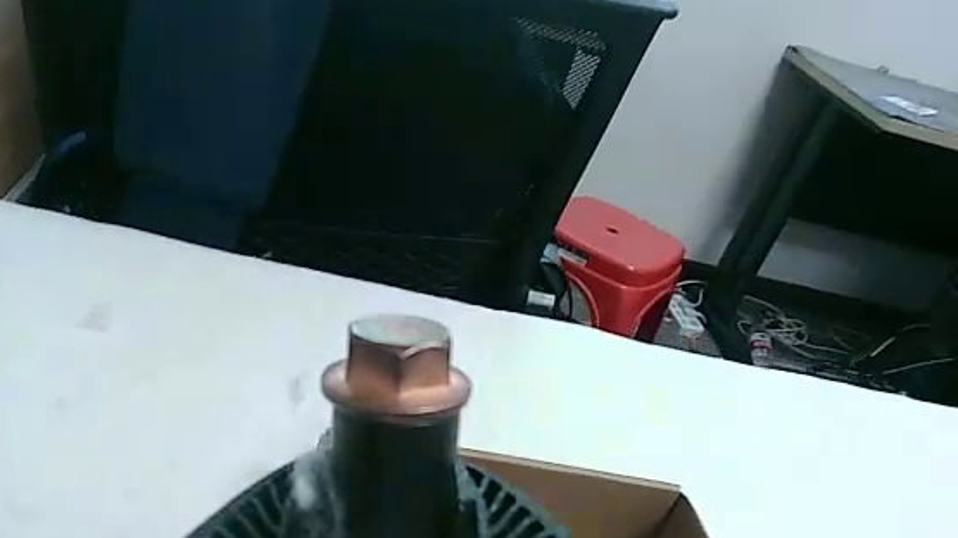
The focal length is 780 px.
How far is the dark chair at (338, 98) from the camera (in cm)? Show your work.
Real size ≈ 49.9 cm
Opposite edges: (26, 30), (593, 154)
Size in the image = sqrt((593 - 26)^2 + (154 - 30)^2) = 580 px
Distance from the camera = focal length * real size / size in the image = 780 * 49.9 / 580 = 67.1 cm
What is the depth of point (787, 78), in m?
2.19
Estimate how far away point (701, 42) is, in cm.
215.6
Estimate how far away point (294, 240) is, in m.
0.77
